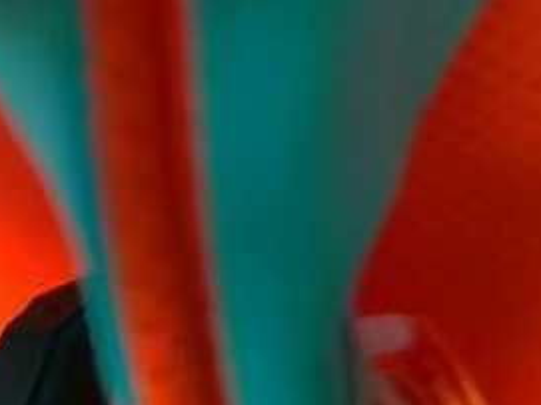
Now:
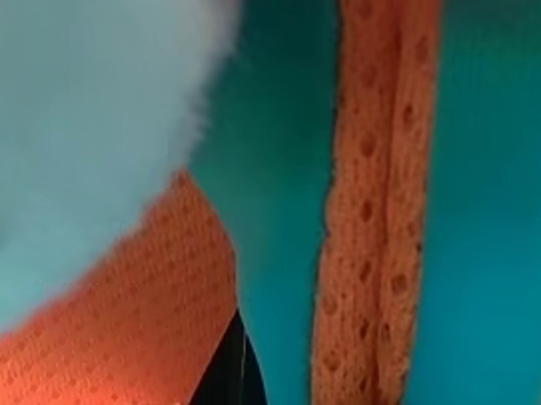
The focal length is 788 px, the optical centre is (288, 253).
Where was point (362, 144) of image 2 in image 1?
moved
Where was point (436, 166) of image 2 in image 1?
moved
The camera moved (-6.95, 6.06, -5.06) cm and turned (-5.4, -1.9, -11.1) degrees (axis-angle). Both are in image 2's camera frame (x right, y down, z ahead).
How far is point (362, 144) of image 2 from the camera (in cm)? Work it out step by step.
In image 1: it moved, so can't triangulate
Estimated depth ≈ 6.3 cm
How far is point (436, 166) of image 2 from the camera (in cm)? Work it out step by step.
In image 1: it moved, so can't triangulate
Estimated depth ≈ 6.2 cm
